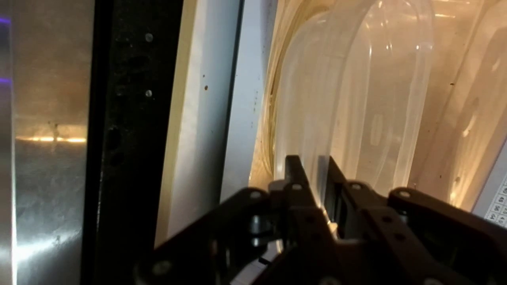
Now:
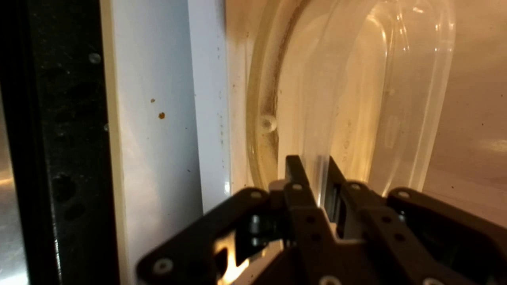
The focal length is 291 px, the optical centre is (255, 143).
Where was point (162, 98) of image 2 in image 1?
[208, 75]
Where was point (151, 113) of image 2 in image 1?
[201, 85]
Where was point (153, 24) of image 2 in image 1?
[213, 22]
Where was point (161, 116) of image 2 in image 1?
[205, 88]
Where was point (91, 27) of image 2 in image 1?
[150, 13]
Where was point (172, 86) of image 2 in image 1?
[215, 67]
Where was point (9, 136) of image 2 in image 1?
[89, 91]
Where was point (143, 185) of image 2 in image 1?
[188, 138]
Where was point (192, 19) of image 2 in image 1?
[245, 24]
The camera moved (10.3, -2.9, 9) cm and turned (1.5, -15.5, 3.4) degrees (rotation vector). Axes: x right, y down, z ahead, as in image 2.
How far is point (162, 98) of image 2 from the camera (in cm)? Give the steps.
Match in image 1: (208, 75)
Lens distortion: small
With the camera's turn undone = (208, 75) rotated by (-1.5, 15.5, -3.4) degrees = (284, 84)
Disparity in x = 284 - 162 = 122 px
Pixels from centre = 284 - 255 = 29 px
Depth = (focal length * move right - pixels from centre * move ahead) / disparity = (291 * 10.3 - 29 * 9) / 122 = (2997.3 - 261) / 122 = 2736.3 / 122 = 22.4 cm
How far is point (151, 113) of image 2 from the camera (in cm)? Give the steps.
Match in image 1: (201, 85)
Lens distortion: small
With the camera's turn undone = (201, 85) rotated by (-1.5, 15.5, -3.4) degrees = (277, 95)
Disparity in x = 277 - 151 = 126 px
Pixels from centre = 277 - 255 = 22 px
Depth = (focal length * move right - pixels from centre * move ahead) / disparity = (291 * 10.3 - 22 * 9) / 126 = (2997.3 - 198) / 126 = 2799.3 / 126 = 22.2 cm
